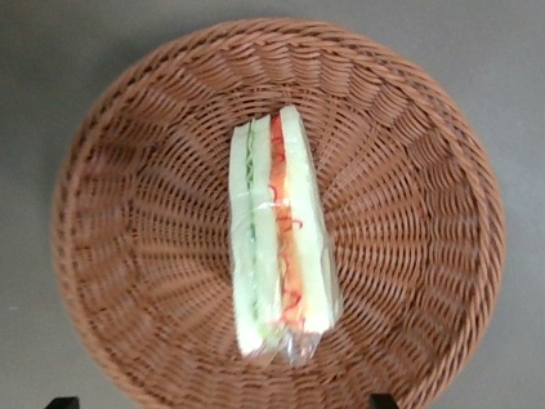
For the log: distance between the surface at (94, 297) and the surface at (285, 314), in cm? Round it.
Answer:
Approximately 16 centimeters.
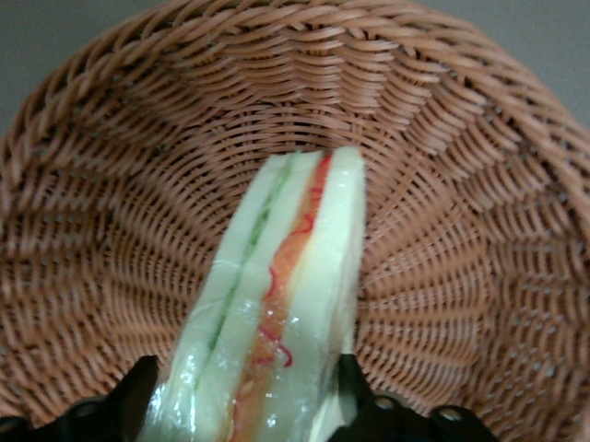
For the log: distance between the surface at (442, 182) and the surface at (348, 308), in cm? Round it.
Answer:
Approximately 8 centimeters.
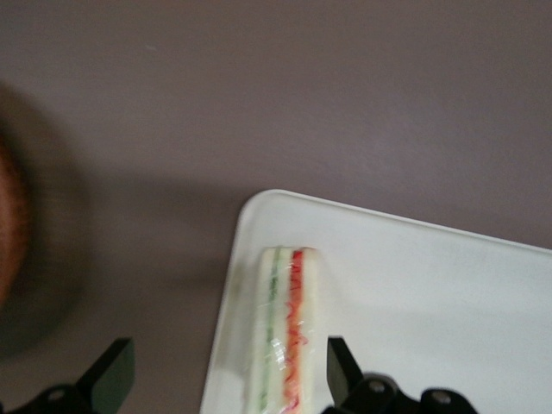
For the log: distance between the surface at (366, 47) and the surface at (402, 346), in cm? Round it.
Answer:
Approximately 28 centimeters.
